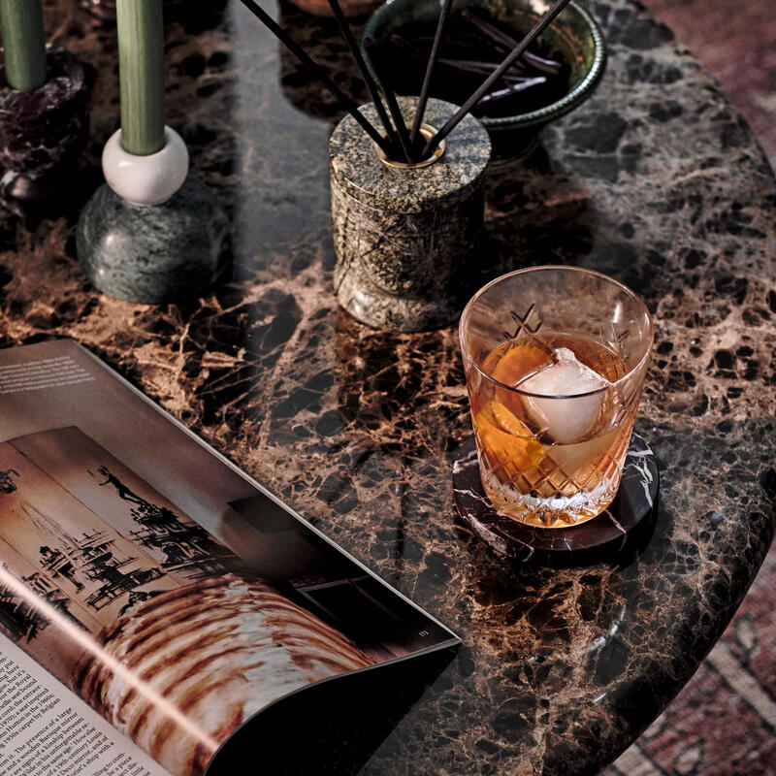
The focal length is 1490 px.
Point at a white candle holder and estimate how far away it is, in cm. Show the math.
Pixel: (152, 228)
Opposite edges: (119, 131), (170, 300)
Span in pixels = sqrt((170 - 119)^2 + (300 - 131)^2) = 177 px
Real span ≈ 9.2 cm
Distance = focal length * real span / span in pixels = 1490 * 9.2 / 177 = 77.4 cm
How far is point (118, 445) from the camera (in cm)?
70.7
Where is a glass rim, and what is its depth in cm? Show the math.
Pixel: (568, 270)
Opposite edges: (458, 328), (654, 334)
Span in pixels = sqrt((654 - 458)^2 + (334 - 328)^2) = 196 px
Real span ≈ 8.8 cm
Distance = focal length * real span / span in pixels = 1490 * 8.8 / 196 = 66.9 cm
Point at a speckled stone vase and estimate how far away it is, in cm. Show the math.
Pixel: (406, 224)
Opposite edges: (393, 329), (414, 100)
Span in pixels = sqrt((414 - 393)^2 + (329 - 100)^2) = 230 px
Real span ≈ 11.3 cm
Distance = focal length * real span / span in pixels = 1490 * 11.3 / 230 = 73.2 cm
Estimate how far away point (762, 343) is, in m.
0.770
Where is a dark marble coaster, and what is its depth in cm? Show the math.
Pixel: (558, 538)
Opposite edges: (459, 513), (655, 501)
Span in pixels = sqrt((655 - 459)^2 + (513 - 501)^2) = 196 px
Real span ≈ 9.0 cm
Distance = focal length * real span / span in pixels = 1490 * 9.0 / 196 = 68.4 cm
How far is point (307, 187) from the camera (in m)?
0.862
